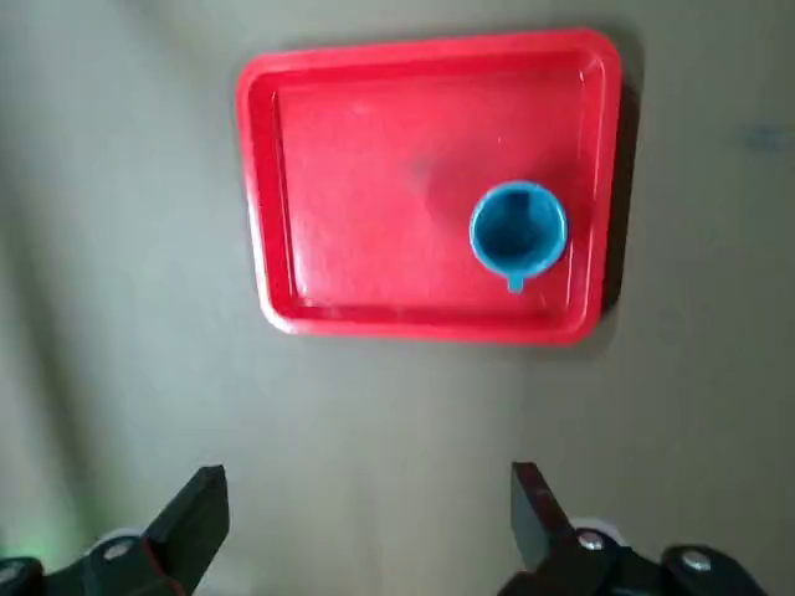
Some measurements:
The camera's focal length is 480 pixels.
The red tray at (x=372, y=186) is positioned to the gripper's left.
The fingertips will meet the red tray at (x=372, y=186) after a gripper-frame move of 19 millimetres to the left, 127 millimetres up and 326 millimetres forward.
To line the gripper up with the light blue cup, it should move 117 millimetres to the right and 84 millimetres up.
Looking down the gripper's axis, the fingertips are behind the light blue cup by 302 millimetres.
